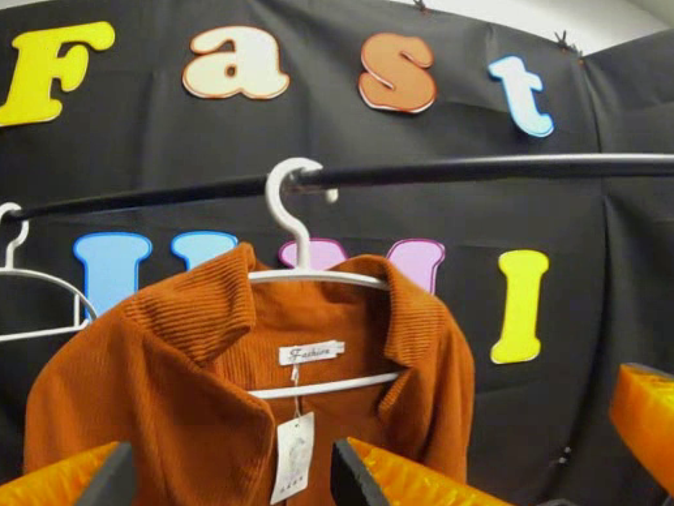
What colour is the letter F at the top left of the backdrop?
Yellow
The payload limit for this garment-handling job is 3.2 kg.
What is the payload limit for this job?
The payload limit is 3.2 kg.
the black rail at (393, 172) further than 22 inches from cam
No.
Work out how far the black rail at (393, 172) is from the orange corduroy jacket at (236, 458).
9.3 inches.
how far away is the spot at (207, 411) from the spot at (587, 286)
42.6 inches.
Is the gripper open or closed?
The gripper is open.
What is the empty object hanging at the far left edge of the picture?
It is a white clothes hanger.
